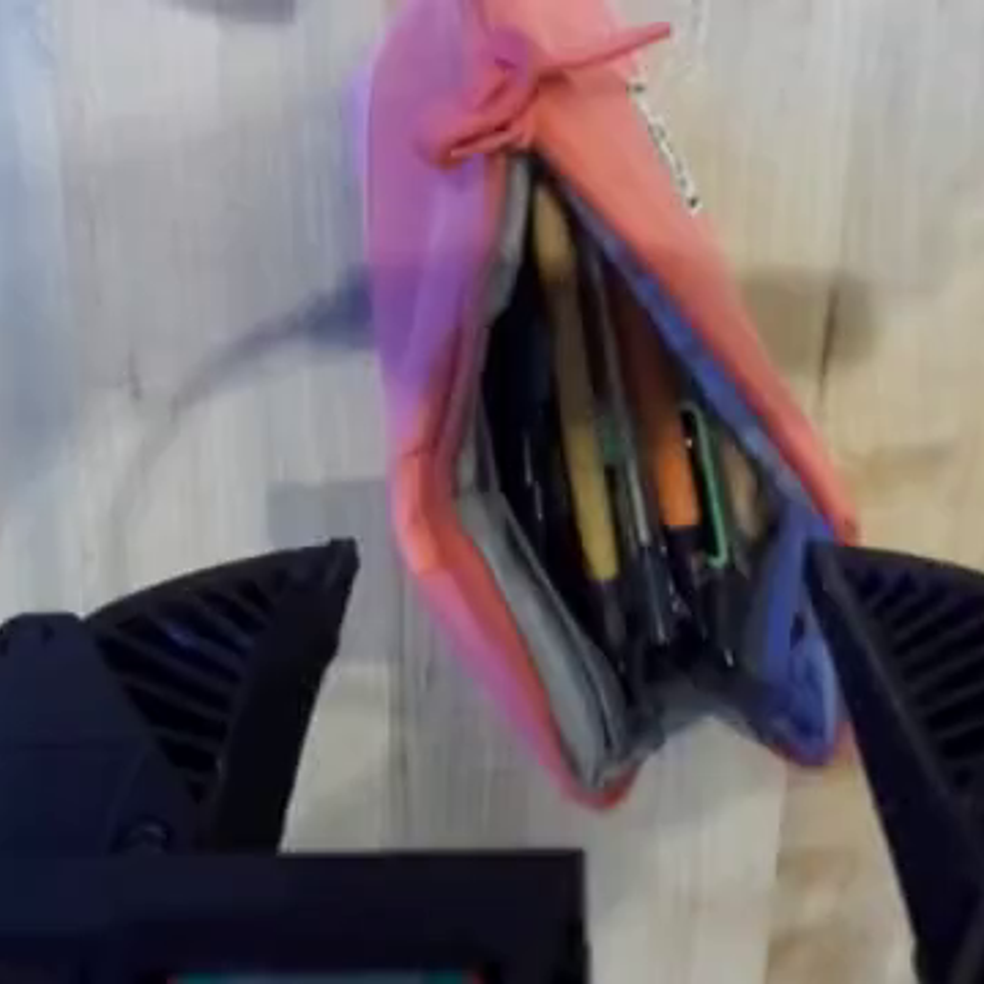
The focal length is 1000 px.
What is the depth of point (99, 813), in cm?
12.4
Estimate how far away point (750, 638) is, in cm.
29.2
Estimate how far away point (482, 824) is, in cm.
34.6
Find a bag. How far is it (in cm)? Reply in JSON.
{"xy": [569, 343], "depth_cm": 27.1}
